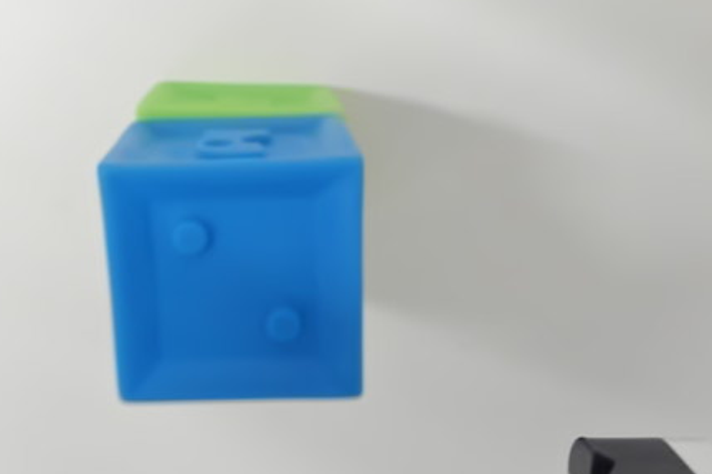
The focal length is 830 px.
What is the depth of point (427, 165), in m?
0.27
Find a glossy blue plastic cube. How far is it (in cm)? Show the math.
Location: (233, 215)
Edge pixels: (109, 260), (360, 256)
Apparent size = √((360 − 109)² + (260 − 256)²) = 251 px
Real size ≈ 5.2 cm
Distance = focal length × real size ÷ apparent size = 830 × 5.2 ÷ 251 = 17.2 cm
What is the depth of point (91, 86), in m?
0.26
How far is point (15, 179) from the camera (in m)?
0.27
